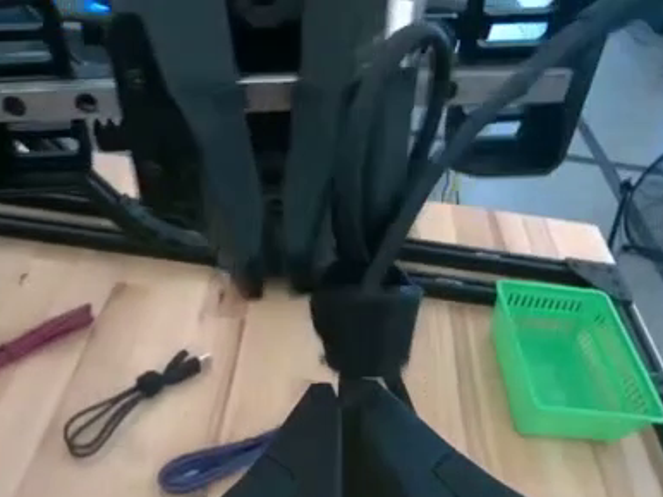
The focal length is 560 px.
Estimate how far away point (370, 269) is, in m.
0.10
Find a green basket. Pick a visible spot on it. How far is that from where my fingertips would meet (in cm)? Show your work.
Where the fingertips would meet: pixel (340, 408), depth ≈ 10.9 cm
Green basket: pixel (577, 384), depth ≈ 53.2 cm
Forward = object depth - fingertip depth = 53.2 - 10.9 = 42.3 cm
Right of the fingertips ≈ 26.9 cm
Down from the fingertips ≈ 5.0 cm
Total distance = √(forward² + right² + down²) = √(42.3² + 26.9² + 5.0²) = 50.4 cm
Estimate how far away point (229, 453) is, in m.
0.43
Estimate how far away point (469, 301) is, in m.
0.60
